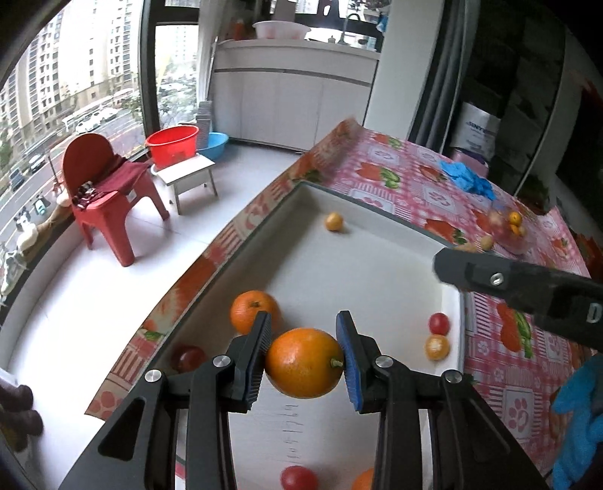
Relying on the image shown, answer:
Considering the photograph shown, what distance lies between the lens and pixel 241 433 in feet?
0.406

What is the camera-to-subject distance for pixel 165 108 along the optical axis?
4.042ft

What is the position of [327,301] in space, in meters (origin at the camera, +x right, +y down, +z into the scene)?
(0.021, 0.040, 0.207)

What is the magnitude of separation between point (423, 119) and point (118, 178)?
1.585 metres

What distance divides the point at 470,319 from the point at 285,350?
0.241 metres

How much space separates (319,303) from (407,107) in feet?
4.332

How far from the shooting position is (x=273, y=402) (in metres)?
0.143

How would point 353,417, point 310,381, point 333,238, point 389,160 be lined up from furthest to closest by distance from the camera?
1. point 389,160
2. point 333,238
3. point 353,417
4. point 310,381

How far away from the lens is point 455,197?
16.18 inches

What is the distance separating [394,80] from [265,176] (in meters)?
0.981

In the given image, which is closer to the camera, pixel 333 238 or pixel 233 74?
pixel 333 238

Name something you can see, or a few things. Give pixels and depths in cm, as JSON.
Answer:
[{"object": "white tray", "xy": [377, 271], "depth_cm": 24.0}]

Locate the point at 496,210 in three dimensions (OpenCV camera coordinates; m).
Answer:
(0.355, -0.088, 0.314)

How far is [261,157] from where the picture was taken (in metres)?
1.563

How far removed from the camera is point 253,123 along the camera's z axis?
4.865 ft

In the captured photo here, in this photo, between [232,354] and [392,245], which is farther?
[392,245]

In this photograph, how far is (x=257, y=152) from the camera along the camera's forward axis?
5.274 feet

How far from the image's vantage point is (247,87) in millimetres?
1265
